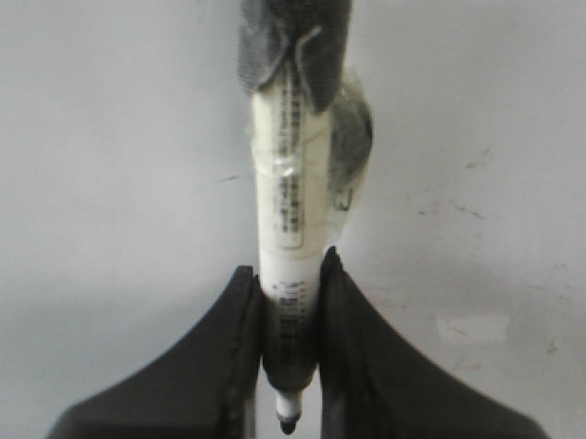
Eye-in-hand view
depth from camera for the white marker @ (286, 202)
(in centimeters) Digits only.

9.0

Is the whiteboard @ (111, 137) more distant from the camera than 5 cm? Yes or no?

yes

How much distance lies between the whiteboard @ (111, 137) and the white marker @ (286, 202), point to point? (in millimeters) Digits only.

58

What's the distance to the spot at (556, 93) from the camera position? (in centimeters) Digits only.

11.3

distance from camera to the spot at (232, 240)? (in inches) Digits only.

5.1

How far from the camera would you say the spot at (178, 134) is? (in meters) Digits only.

0.119

